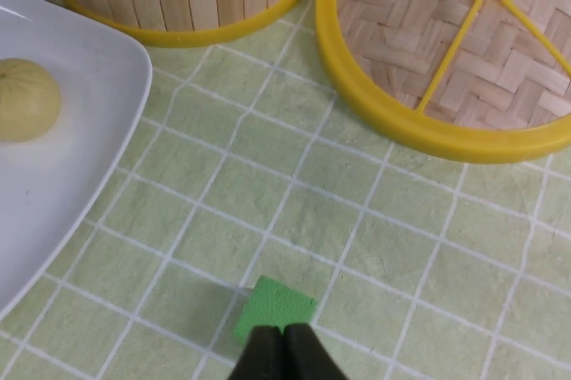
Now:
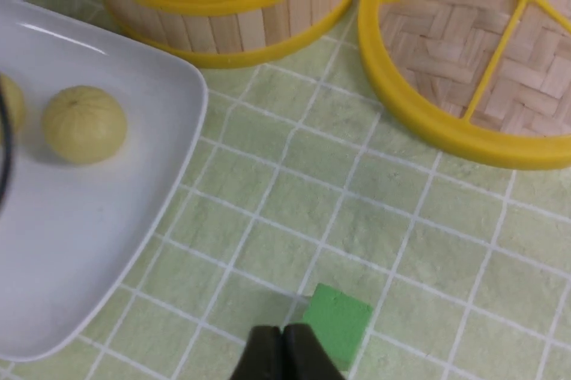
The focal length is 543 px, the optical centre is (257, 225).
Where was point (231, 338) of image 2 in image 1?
[165, 333]
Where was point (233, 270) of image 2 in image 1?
[171, 260]
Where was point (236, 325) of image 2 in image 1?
[172, 319]
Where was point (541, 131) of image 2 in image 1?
[494, 124]
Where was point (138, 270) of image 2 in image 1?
[67, 257]
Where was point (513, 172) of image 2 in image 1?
[464, 165]
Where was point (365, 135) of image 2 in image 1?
[318, 123]
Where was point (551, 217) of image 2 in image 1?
[502, 213]
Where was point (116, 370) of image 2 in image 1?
[37, 365]
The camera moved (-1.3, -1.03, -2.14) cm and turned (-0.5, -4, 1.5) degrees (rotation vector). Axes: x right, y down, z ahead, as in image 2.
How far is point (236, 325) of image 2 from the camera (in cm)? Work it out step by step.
Match in image 1: (172, 319)
Lens distortion: small
Corrected for the turn = (172, 319) rotated by (0.5, 4, -1.5) degrees = (213, 315)
Shift in x = 213 − 236 = -23 px
Pixels from centre = 213 − 257 = -44 px
Depth = (focal length × move right − pixels from centre × move ahead) ÷ shift = (543 × (-1.3) − (-44) × (-2.14)) ÷ (-23) = (-705.9 − 94.16) ÷ (-23) = -800.06 ÷ (-23) = 34.8 cm
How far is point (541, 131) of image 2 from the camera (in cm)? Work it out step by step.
Match in image 1: (494, 124)
Lens distortion: small
Corrected for the turn = (494, 124) rotated by (0.5, 4, -1.5) degrees = (538, 109)
Shift in y = 109 − 131 = -22 px
Pixels from centre = 109 − 225 = -116 px
Depth = (focal length × move down − pixels from centre × move ahead) ÷ shift = (543 × (-1.03) − (-116) × (-2.14)) ÷ (-22) = (-559.29 − 248.24) ÷ (-22) = -807.53 ÷ (-22) = 36.7 cm
